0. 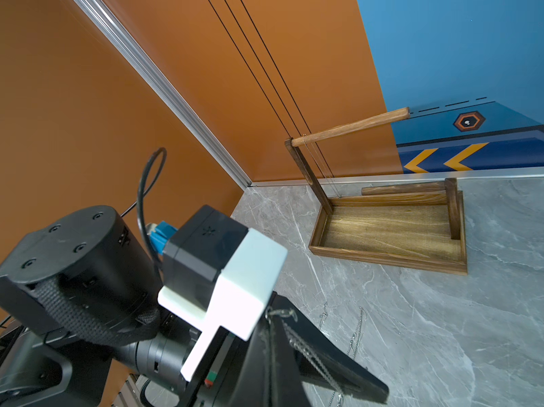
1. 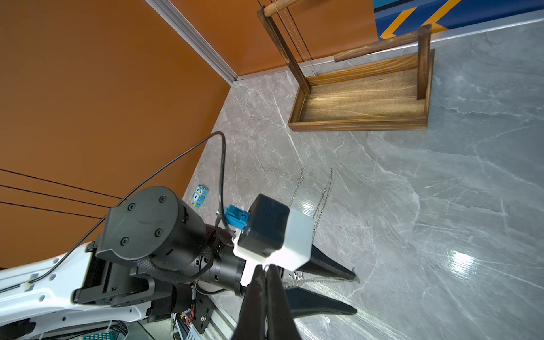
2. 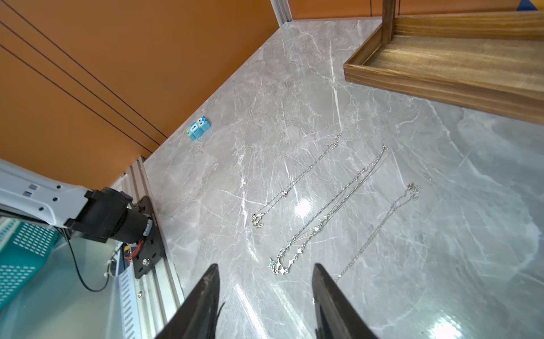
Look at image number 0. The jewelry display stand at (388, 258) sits 46.8 cm from the camera.
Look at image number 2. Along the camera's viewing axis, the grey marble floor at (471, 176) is 23.6 cm out.
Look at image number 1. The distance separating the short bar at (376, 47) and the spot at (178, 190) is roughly 79.0 cm.
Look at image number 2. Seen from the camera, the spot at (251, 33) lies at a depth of 70.8 cm.
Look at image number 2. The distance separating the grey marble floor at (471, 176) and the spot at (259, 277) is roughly 30.5 cm.
